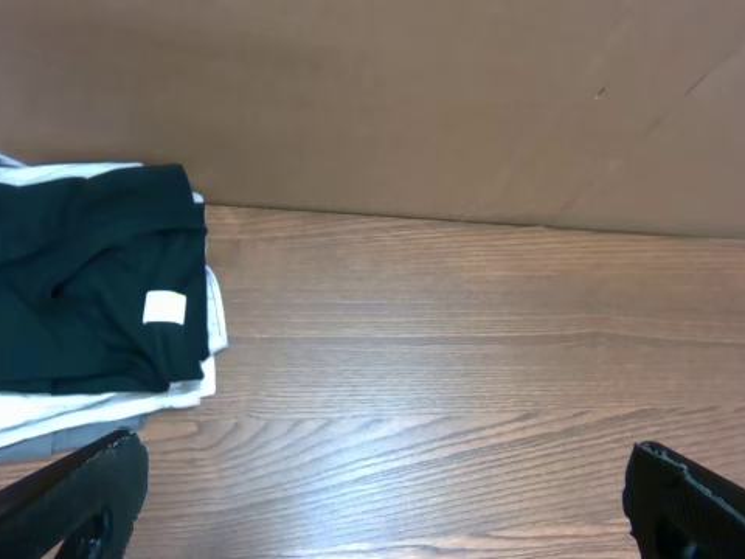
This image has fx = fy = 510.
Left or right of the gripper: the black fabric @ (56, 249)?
left

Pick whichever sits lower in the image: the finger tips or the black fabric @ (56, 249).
the finger tips

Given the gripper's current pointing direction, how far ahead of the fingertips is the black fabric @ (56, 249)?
31.6 cm

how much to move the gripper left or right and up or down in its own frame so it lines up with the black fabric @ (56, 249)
left by 27.8 cm / down by 8.8 cm

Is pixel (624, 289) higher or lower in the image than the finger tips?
higher

